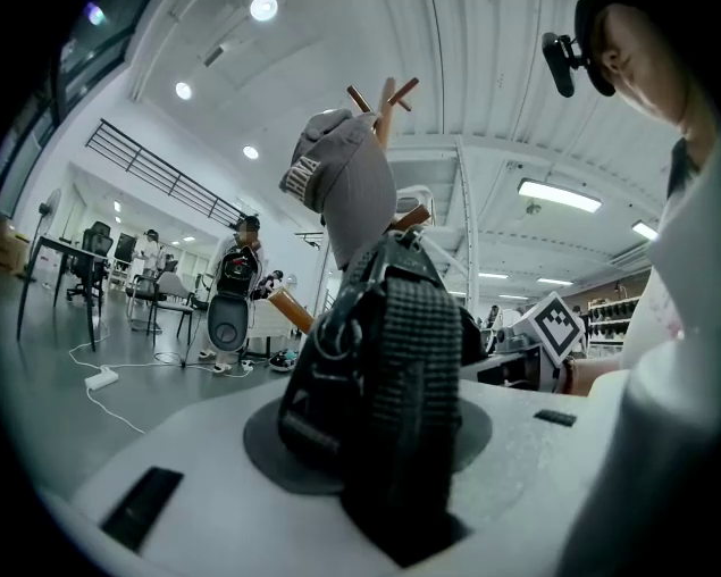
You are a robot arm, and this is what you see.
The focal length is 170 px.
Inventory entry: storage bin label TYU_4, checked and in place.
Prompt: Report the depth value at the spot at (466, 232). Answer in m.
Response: 0.55m

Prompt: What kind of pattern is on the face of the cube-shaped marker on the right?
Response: It has a black and white pattern of squares, like a coded marker.

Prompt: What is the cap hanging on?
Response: The cap is hanging on a wooden stand with peg-like branches.

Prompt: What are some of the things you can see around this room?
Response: A cap, black bag, chairs, desk, fan and people

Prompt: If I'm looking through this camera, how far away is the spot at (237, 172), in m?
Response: 4.36m

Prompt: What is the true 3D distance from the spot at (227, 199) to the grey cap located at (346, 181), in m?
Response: 6.77m

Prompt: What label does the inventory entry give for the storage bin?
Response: TYU_4

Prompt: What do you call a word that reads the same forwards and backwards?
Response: A word that reads the same both ways is called a palindrome.

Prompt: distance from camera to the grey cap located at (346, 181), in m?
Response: 0.15m

